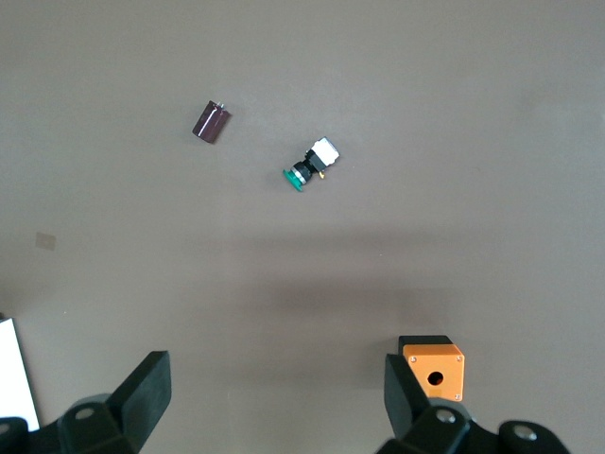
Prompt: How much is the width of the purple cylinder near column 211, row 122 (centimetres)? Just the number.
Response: 3.4

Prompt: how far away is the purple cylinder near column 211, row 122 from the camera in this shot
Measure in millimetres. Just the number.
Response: 501

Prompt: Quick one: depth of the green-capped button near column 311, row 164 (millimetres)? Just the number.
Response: 506

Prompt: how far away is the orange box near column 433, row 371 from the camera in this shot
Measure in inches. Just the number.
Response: 20.1

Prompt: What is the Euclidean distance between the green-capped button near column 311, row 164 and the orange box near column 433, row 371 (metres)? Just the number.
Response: 0.336

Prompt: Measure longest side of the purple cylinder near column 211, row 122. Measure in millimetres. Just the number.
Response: 54

